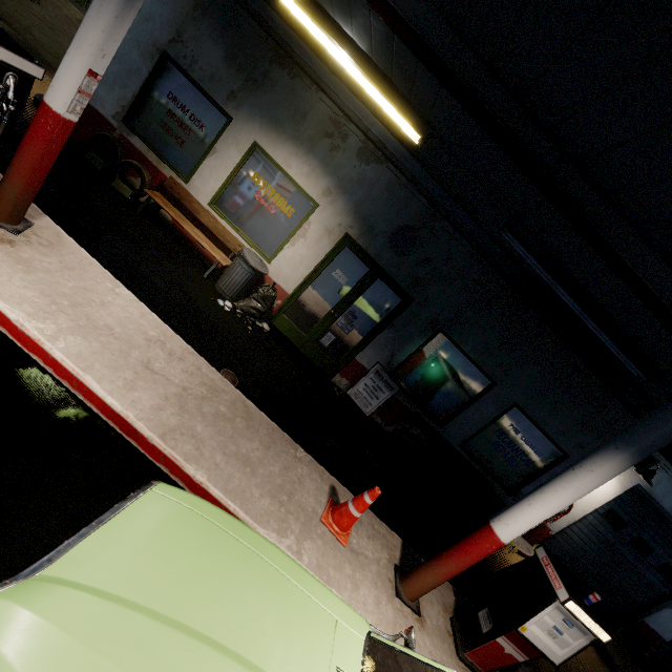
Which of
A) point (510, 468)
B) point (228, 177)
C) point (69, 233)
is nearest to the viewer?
point (69, 233)

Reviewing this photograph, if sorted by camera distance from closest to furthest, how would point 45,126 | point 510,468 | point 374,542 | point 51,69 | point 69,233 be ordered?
1. point 45,126
2. point 374,542
3. point 69,233
4. point 510,468
5. point 51,69

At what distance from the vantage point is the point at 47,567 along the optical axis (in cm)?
151

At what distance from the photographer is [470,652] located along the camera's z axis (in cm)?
388

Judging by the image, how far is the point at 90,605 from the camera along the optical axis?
144 cm

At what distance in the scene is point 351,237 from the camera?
22.1 ft

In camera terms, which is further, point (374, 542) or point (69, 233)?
point (69, 233)

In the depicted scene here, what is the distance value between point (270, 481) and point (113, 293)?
2.94 meters

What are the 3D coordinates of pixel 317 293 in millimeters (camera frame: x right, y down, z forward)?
(-394, -913, 7211)

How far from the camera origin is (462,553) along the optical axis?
3.72 meters

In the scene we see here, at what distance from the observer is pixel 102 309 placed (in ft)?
12.4

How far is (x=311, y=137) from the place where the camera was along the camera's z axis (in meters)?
6.37

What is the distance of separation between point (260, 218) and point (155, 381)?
444cm

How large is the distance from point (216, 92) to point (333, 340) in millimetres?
5321

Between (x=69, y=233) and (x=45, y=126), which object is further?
(x=69, y=233)

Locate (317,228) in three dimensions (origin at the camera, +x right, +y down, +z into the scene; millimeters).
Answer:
(-371, -2171, 6777)

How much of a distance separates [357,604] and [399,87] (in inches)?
231

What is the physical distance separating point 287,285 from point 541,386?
18.8ft

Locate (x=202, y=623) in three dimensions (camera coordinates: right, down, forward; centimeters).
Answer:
(-66, 141, 165)

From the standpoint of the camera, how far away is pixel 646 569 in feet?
29.2

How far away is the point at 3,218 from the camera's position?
11.7 ft

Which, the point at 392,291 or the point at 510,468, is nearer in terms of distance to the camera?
the point at 392,291

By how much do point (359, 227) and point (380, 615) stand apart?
235 inches
